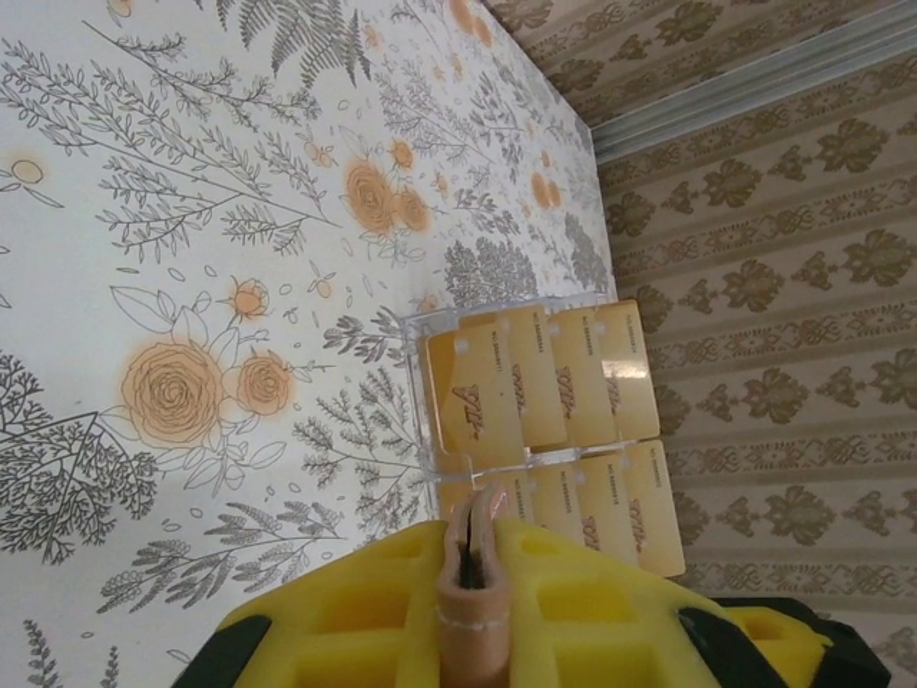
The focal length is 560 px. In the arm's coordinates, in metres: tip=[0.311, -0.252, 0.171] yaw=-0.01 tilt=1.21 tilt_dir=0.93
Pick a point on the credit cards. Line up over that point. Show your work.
Credit cards: pixel (538, 394)
Going straight down, the gripper lands at: (53, 568)
Offset right in the image ≈ 0.213 m
Offset up in the image ≈ 0.101 m
Image right, in the arm's axes = (cos(yaw), sin(yaw)) = (cos(-0.01), sin(-0.01)) = (1.000, -0.010)
Image up, in the arm's axes = (-sin(yaw), cos(yaw)) = (0.010, 1.000)
Move = offset right · image right + offset up · image up = 0.213 · (1.000, -0.010) + 0.101 · (0.010, 1.000) = (0.214, 0.099) m
Target = tip + move = (0.311, -0.252) + (0.214, 0.099) = (0.525, -0.153) m
Length of the move = √(0.214² + 0.099²) = 0.236 m
Already lined up (within 0.02 m)? 0.236 ≥ 0.02, so no
